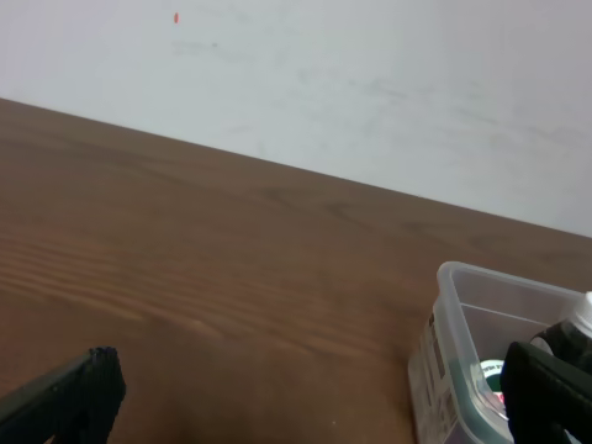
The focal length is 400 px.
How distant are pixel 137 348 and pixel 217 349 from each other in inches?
2.28

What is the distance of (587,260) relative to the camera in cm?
58.1

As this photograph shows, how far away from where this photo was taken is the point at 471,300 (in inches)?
11.66

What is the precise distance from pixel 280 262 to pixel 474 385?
24.3cm

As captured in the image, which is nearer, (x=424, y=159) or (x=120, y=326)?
(x=120, y=326)

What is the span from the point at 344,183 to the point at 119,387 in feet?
1.769

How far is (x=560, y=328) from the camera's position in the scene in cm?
27.8

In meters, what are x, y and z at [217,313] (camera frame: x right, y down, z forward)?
(-0.066, 0.077, 0.339)

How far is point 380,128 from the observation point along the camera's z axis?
58.1 cm

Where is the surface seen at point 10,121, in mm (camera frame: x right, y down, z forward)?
(-386, -136, 543)

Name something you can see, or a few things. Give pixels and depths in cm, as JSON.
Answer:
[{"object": "container", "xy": [447, 322], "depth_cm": 24.7}, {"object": "white wall", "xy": [400, 74], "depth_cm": 53.8}]

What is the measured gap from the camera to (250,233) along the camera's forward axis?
44.8cm

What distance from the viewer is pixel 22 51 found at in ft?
1.838

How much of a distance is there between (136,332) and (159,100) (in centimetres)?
38.7

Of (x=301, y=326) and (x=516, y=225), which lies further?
(x=516, y=225)

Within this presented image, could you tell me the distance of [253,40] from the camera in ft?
1.737

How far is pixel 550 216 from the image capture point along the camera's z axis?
0.638 m

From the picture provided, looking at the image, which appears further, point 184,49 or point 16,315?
point 184,49
